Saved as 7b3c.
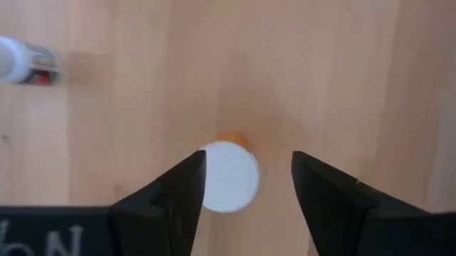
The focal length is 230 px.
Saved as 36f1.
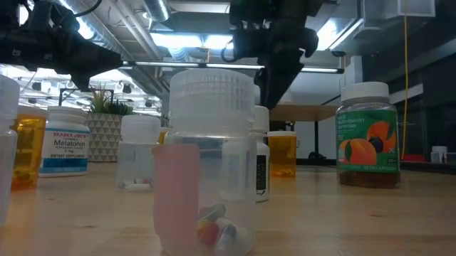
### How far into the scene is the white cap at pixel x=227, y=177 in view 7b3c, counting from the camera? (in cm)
14.8 cm

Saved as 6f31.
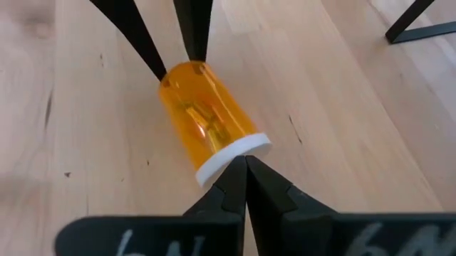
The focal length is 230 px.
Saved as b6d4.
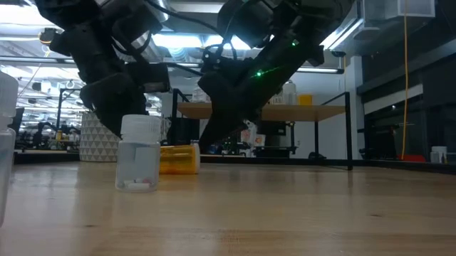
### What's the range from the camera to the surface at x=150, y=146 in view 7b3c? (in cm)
21.5 cm

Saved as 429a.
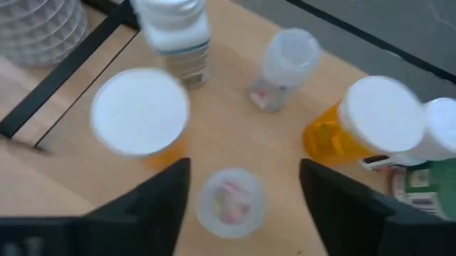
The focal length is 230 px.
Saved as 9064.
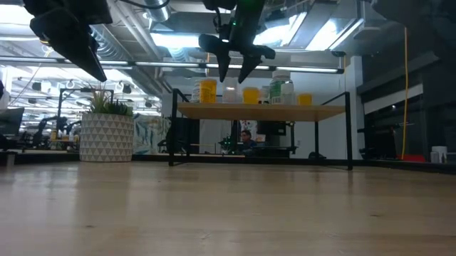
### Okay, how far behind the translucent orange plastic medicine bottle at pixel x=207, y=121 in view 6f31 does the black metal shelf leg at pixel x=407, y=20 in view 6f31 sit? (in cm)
5.8 cm

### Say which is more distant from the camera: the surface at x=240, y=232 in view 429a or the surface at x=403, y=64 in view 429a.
The surface at x=403, y=64 in view 429a

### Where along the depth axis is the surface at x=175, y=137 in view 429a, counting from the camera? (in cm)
10.7 cm

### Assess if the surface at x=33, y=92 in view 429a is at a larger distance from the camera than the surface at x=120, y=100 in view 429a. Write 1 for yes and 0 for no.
1

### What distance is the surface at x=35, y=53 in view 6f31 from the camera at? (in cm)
17.9 cm

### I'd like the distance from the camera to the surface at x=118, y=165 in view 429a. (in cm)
30.4 cm

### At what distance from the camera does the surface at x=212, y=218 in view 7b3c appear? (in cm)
22.0 cm

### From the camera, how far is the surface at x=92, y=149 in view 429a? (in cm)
30.6 cm

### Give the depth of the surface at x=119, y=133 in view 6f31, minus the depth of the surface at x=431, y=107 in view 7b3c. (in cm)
-4.1 cm

